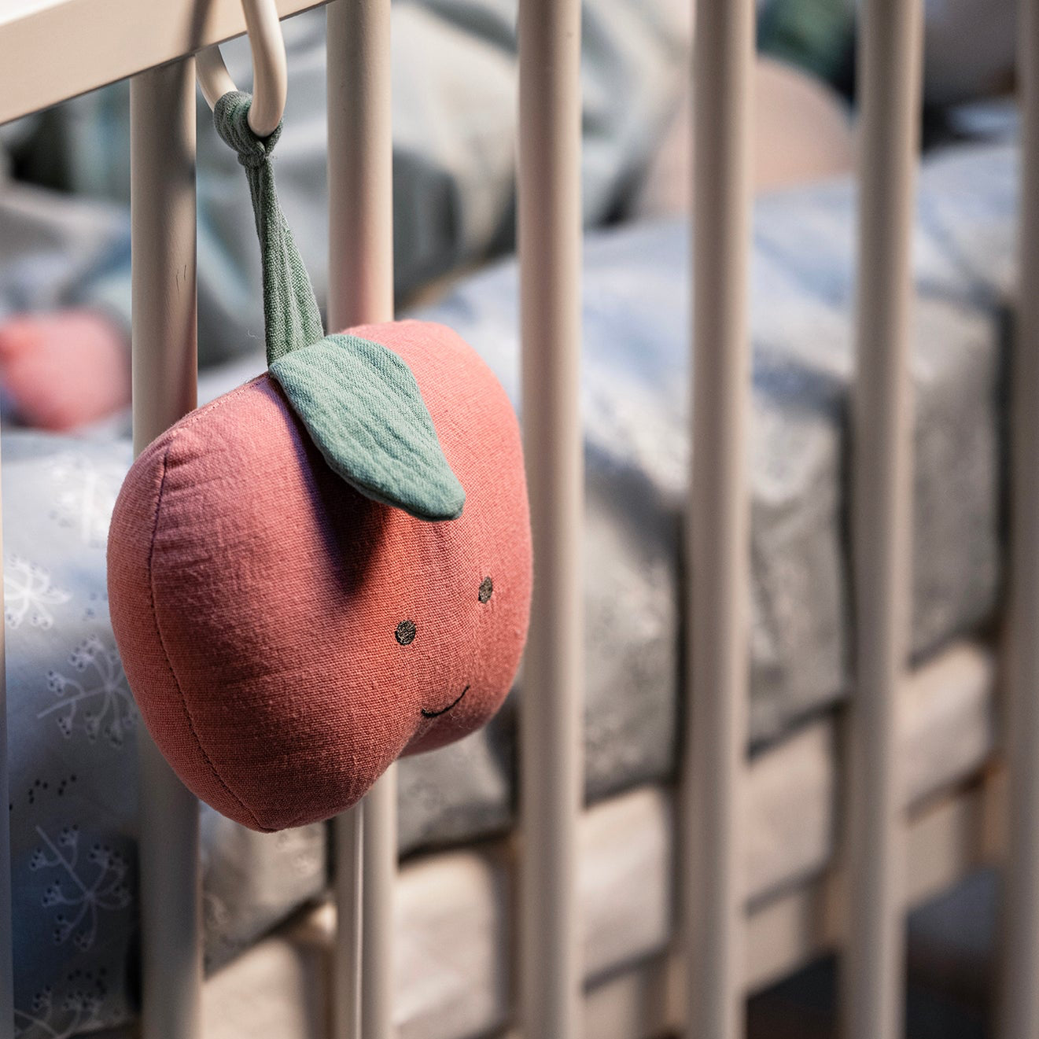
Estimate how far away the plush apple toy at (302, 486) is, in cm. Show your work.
Edges: (224, 95), (270, 831)
True size ~ 20.7 cm
Size in pixels = sqrt((270 - 224)**2 + (831 - 95)**2) = 737 px
Focal length ~ 3880 px
Distance = focal length * true size / size in pixels = 3880 * 20.7 / 737 = 109.0 cm
